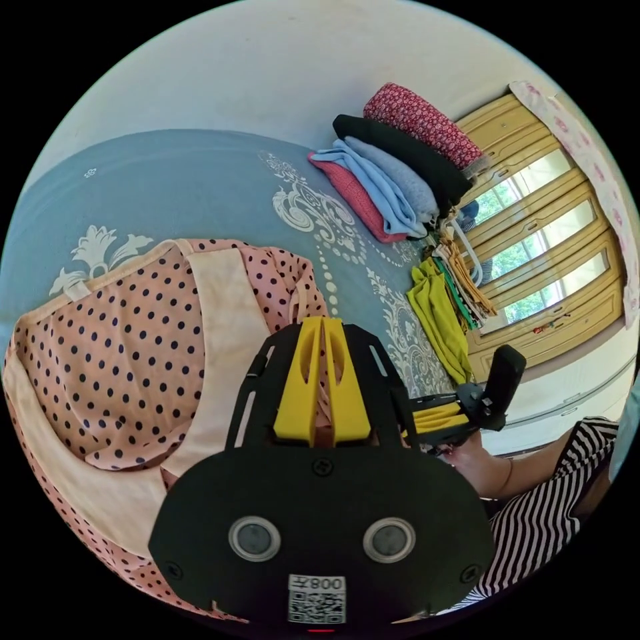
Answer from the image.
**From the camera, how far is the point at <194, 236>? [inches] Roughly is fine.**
6 inches

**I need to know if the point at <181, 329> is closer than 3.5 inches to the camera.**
nope

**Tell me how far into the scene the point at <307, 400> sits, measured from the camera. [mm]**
73 millimetres

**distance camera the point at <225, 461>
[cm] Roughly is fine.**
5 centimetres

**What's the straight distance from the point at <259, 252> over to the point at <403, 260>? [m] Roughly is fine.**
0.47 metres

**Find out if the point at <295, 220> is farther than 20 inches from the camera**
nope

